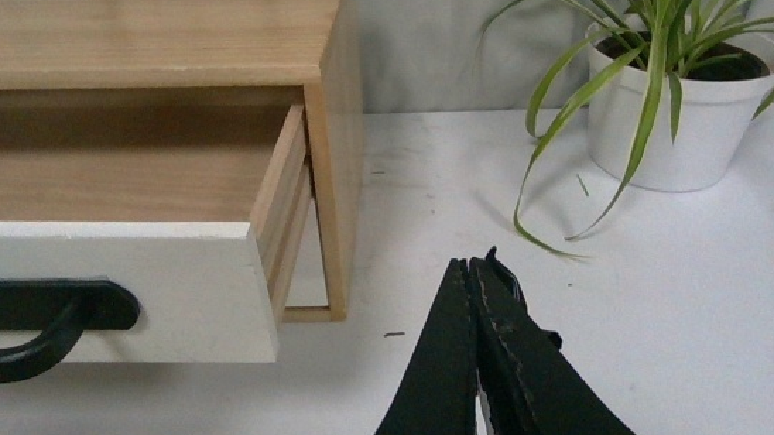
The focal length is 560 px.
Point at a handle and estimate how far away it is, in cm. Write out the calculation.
Position in the image: (64, 310)
Edge pixels: (42, 282), (43, 372)
Size in the image = √((43 − 42)² + (372 − 282)²) = 90 px
Real size ≈ 3.4 cm
Depth = focal length × real size / size in the image = 560 × 3.4 / 90 = 21.2 cm
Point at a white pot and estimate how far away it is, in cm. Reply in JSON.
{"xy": [719, 108], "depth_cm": 49.8}
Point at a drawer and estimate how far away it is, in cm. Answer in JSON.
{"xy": [167, 194], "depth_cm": 35.4}
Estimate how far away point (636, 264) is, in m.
0.482
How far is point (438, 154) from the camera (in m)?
0.638
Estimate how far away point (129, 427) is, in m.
0.362
